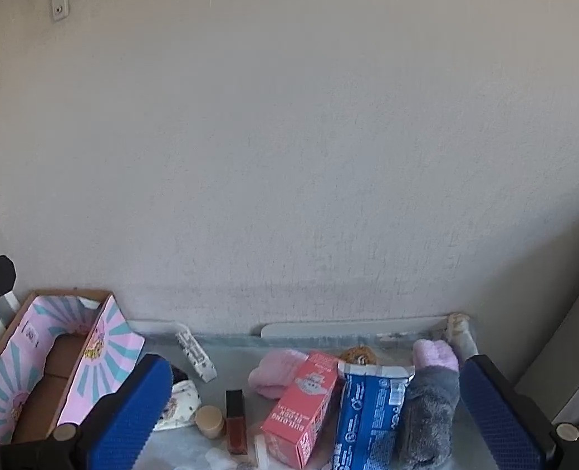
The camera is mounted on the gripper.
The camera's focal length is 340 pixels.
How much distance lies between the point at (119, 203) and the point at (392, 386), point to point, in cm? 35.3 cm
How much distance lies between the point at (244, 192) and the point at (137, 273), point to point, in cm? 18.8 cm
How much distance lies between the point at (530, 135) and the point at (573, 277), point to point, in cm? 24.3 cm
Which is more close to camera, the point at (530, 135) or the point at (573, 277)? It's the point at (530, 135).
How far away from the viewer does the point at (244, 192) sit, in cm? That's 32.6 cm.
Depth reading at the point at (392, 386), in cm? About 31.7 cm from the camera.
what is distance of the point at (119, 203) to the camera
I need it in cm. It's roughly 35.0 cm from the lens.
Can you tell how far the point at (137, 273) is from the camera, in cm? The point at (137, 273) sits about 40.1 cm away.
